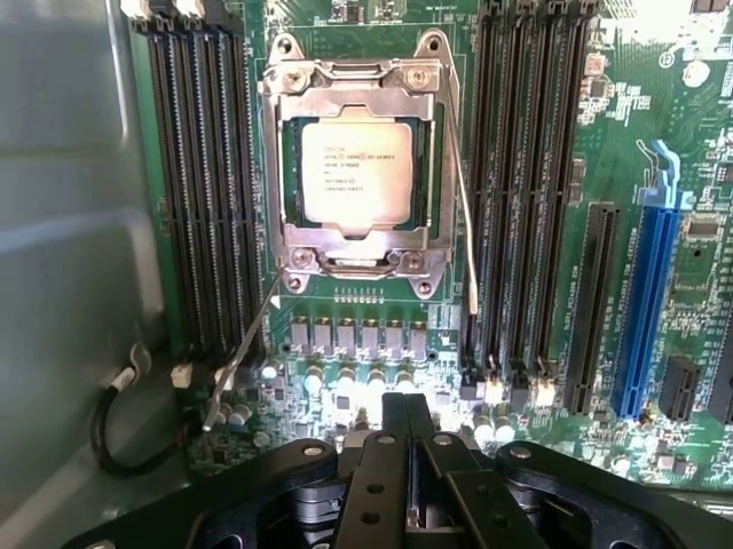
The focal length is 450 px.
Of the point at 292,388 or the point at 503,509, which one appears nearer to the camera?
the point at 503,509

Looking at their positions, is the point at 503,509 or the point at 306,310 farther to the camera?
the point at 306,310

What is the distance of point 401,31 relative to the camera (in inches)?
6.45

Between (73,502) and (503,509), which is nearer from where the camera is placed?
(503,509)

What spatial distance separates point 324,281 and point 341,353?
0.03m

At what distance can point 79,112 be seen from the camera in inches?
6.09

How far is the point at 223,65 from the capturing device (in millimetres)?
173

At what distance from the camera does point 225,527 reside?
0.08 meters

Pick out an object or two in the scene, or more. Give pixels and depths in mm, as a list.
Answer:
- cpu (356,173): 172 mm

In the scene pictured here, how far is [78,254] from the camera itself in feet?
0.52

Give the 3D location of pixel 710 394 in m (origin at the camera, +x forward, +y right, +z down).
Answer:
(0.191, 0.148, 0.049)

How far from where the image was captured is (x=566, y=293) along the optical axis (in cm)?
18.5

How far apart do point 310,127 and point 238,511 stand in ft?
0.43

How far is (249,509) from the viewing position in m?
0.09

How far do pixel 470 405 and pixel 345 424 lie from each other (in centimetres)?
5.9

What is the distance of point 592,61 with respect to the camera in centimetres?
15.8

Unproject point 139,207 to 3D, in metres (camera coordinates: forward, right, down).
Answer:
(0.189, -0.096, -0.031)
